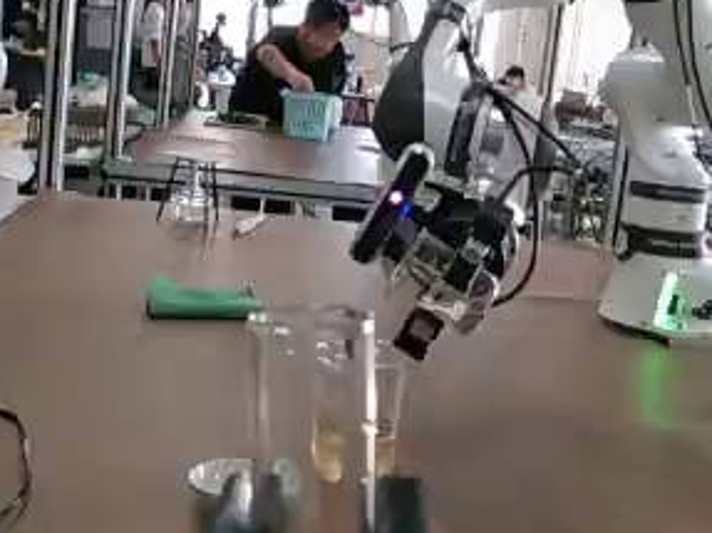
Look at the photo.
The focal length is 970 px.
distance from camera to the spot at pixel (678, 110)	128.4 centimeters
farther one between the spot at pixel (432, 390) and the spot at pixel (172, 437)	the spot at pixel (432, 390)
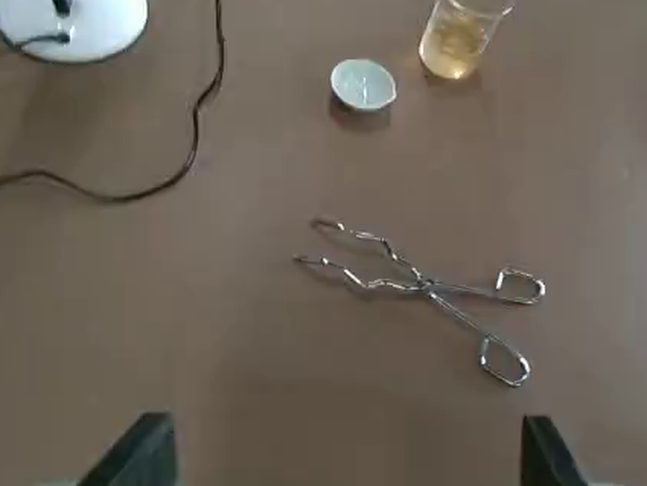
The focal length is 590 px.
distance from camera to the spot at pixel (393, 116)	61.6 centimeters
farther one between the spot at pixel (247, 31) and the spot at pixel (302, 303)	the spot at pixel (247, 31)
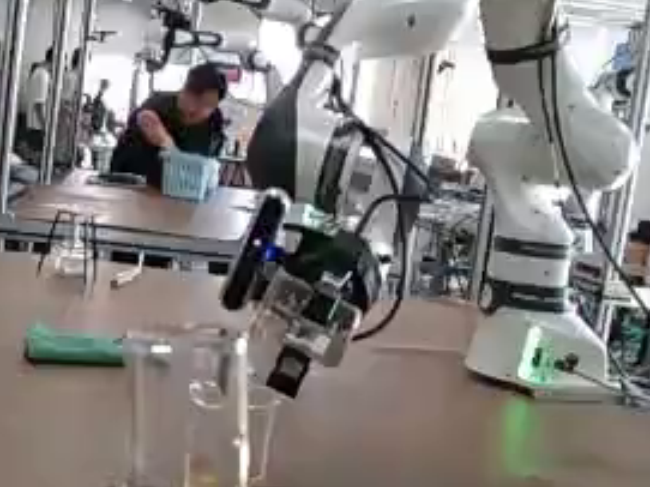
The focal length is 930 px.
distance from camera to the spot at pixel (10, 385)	100.8 centimeters
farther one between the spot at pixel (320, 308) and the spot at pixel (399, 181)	the spot at pixel (399, 181)
